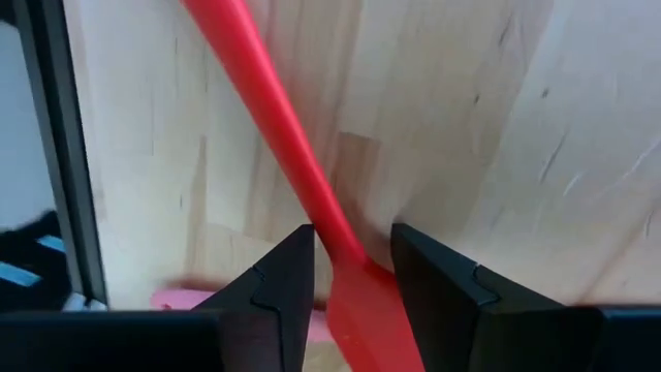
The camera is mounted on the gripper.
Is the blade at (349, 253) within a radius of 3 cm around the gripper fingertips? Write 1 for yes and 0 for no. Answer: 1
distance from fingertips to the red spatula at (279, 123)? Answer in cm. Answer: 4.7
